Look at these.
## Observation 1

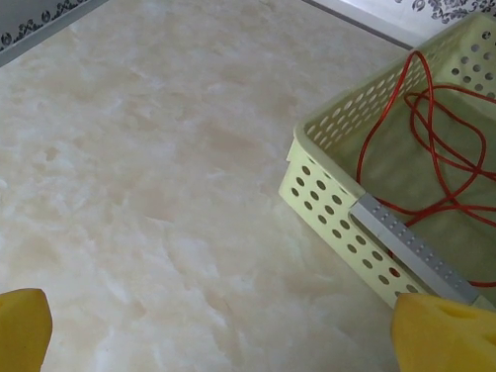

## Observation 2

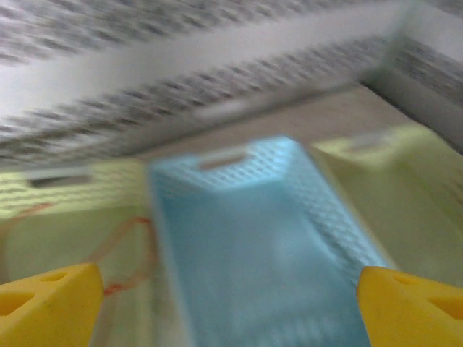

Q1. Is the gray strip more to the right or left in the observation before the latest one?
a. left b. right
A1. b

